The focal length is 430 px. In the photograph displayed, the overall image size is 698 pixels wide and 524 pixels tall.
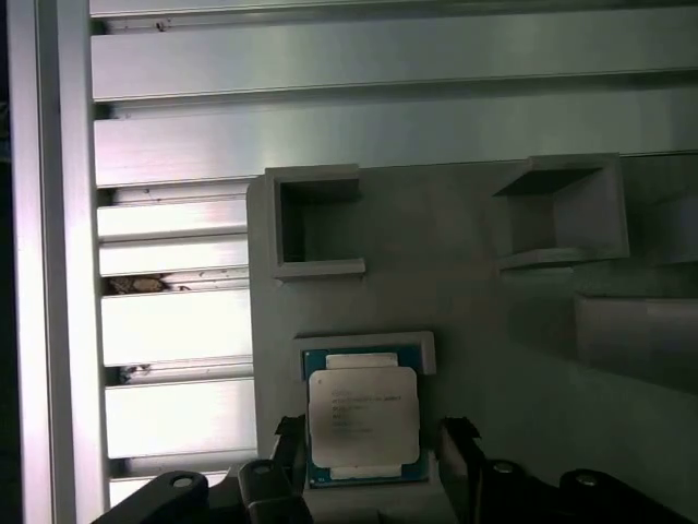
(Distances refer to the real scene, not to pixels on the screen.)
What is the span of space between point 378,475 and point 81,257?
0.518 feet

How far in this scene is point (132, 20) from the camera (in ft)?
0.649

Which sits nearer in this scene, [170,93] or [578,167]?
[578,167]

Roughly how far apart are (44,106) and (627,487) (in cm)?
25.4

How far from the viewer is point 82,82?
19.3 centimetres

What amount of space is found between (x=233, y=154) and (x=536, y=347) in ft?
0.519

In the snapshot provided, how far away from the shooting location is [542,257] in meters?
0.151

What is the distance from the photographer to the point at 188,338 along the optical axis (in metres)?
0.189

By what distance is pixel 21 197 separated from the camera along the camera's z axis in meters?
0.189

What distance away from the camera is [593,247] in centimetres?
16.2

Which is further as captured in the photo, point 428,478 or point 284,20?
point 284,20

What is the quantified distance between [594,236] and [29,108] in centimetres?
24.5

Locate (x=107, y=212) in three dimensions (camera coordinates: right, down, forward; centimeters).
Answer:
(-10.8, -2.5, 19.1)

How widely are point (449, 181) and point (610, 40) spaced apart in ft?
0.345

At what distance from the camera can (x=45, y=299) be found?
18.7 centimetres

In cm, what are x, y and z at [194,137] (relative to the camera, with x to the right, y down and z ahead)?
(-6.9, -5.9, 19.3)

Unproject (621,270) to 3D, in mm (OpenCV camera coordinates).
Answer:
(121, 1, 190)

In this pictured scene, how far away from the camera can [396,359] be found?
0.173 meters

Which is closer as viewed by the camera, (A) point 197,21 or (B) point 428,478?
(B) point 428,478

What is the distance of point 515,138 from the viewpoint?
19.7cm

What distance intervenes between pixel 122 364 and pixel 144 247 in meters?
0.052
